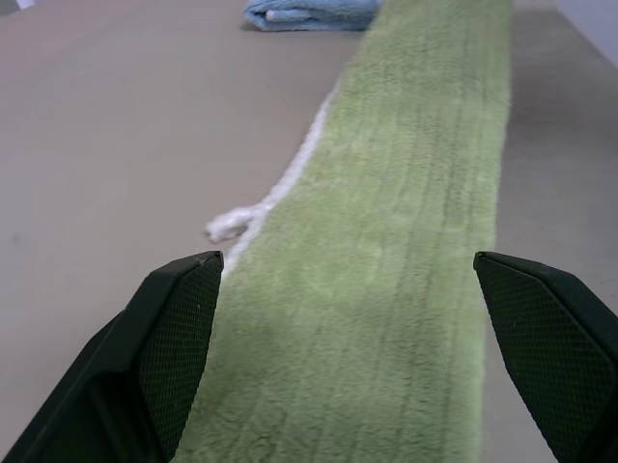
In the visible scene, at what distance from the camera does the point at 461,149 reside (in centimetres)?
21.8

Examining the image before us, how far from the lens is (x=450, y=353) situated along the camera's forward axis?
13.1 centimetres

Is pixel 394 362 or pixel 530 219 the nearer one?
pixel 394 362

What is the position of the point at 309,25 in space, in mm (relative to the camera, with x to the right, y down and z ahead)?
(1, -222, 407)

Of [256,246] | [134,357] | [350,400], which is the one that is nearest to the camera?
[134,357]

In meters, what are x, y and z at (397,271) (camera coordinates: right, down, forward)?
(0.037, 0.016, 0.160)

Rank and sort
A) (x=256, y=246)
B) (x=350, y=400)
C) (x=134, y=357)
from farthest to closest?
(x=256, y=246), (x=350, y=400), (x=134, y=357)

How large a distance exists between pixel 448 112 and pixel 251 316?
17.6 cm

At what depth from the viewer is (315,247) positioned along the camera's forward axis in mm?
170

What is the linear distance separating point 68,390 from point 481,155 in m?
0.219

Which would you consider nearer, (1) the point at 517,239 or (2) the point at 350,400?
(2) the point at 350,400

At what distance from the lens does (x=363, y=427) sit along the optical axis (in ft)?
0.372

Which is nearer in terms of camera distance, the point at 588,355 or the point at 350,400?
the point at 588,355

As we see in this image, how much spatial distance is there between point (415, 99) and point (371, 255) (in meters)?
0.126

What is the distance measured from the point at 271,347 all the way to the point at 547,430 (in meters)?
0.083

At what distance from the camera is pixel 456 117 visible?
0.761ft

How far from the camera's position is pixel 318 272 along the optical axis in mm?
158

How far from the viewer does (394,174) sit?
20.7cm

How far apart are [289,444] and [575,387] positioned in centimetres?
7.6

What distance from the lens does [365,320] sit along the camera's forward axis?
0.462ft

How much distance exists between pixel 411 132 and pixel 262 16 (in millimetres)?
266

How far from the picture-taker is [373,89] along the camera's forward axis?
0.820 feet

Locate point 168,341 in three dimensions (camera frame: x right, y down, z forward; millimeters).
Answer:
(-25, 20, 68)
